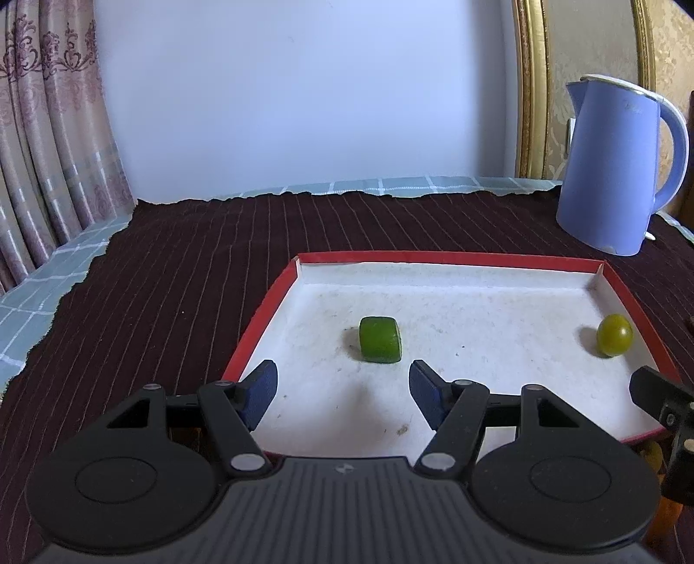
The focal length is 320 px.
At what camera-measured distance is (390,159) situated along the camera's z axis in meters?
0.795

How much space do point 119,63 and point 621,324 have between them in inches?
51.40

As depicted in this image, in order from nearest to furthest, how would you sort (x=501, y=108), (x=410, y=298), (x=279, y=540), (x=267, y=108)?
(x=279, y=540)
(x=410, y=298)
(x=501, y=108)
(x=267, y=108)

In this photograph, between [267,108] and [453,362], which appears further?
[267,108]

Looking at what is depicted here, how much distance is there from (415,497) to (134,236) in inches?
23.92

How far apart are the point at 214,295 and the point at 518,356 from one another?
29.4cm

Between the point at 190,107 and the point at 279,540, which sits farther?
the point at 190,107

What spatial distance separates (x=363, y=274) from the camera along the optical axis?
302 mm

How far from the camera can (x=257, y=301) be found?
12.24 inches

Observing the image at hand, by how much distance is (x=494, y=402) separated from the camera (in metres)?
0.089

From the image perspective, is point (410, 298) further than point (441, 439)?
Yes

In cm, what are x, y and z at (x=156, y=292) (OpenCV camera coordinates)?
(-22.5, 0.4, 34.2)

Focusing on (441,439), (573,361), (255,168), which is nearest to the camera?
(441,439)

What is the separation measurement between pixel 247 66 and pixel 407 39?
16.34 inches

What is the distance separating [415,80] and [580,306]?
0.667 metres

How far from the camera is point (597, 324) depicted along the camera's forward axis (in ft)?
0.753

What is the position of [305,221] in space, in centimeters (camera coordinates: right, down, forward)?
(-5.5, -9.5, 45.1)

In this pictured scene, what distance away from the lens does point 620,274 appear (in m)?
0.285

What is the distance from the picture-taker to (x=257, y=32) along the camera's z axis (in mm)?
623

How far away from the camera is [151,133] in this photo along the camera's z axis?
2.677 ft

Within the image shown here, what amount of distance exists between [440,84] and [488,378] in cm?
72.7

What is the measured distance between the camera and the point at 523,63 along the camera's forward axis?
1.605 feet

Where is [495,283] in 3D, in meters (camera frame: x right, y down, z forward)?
(0.143, -0.005, 0.284)
